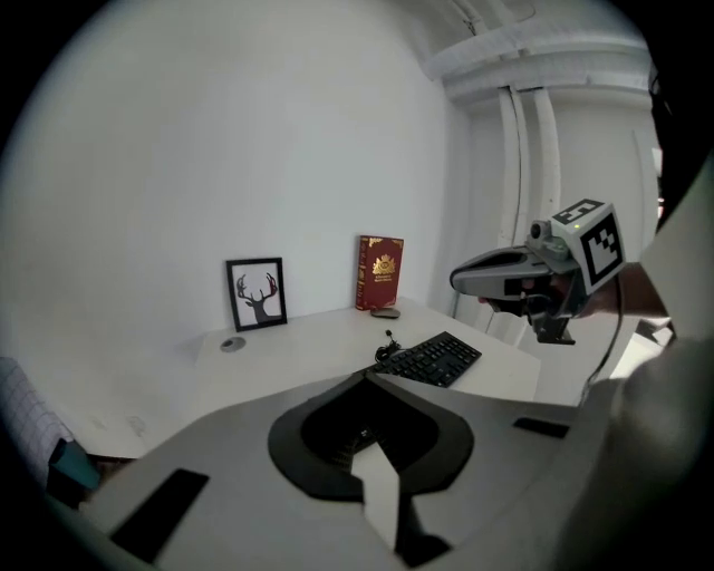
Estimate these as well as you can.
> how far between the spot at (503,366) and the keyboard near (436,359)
Roughly 20.6 cm.
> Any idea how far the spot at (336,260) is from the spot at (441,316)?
Roughly 44.8 cm.
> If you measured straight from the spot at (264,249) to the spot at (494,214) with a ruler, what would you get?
Roughly 114.4 cm.
